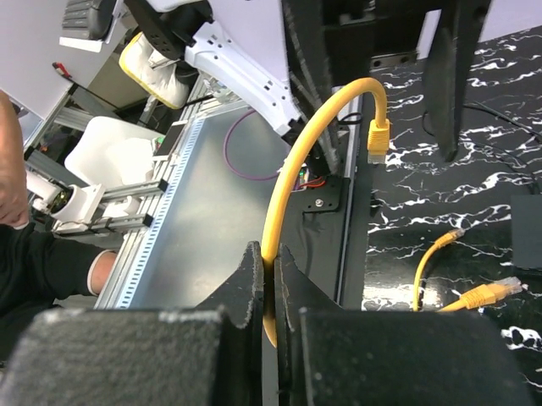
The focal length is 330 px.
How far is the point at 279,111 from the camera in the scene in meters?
0.51

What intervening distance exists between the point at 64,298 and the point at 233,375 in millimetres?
1086

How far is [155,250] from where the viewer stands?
2.556 feet

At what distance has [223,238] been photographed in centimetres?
68.8

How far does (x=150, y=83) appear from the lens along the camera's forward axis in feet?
5.34

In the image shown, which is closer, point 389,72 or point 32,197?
point 389,72

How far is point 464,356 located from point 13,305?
3.673ft

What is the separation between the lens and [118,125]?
4.892 feet

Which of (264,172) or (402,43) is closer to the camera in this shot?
(402,43)

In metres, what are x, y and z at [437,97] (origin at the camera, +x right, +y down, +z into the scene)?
(0.106, -0.071, 0.215)

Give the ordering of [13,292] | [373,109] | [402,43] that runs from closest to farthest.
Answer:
[402,43] → [373,109] → [13,292]

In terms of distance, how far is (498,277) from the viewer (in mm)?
415

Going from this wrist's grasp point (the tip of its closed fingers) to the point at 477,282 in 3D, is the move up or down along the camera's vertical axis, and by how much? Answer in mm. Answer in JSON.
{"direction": "down", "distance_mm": 78}

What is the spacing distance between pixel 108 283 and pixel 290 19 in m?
0.79

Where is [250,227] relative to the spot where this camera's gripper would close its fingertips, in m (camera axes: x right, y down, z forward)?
(-0.047, 0.022, 0.519)

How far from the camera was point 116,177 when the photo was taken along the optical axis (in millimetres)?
1407

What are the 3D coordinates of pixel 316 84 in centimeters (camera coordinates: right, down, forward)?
(2.5, -7.3, 19.8)

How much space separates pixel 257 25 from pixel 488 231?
62.3 centimetres

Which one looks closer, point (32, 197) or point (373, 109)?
point (373, 109)

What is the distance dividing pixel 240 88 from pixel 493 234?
0.42m

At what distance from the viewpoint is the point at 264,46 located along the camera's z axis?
0.79m

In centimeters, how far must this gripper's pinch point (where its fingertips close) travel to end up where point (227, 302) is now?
6.8

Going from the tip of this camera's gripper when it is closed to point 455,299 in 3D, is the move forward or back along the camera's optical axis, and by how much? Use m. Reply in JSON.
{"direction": "forward", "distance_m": 0.275}

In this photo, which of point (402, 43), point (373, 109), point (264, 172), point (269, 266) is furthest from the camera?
point (264, 172)

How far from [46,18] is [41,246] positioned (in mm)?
1700

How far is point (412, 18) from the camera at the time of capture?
0.22m

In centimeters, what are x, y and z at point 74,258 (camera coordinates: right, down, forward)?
(-55.5, 14.4, 91.0)
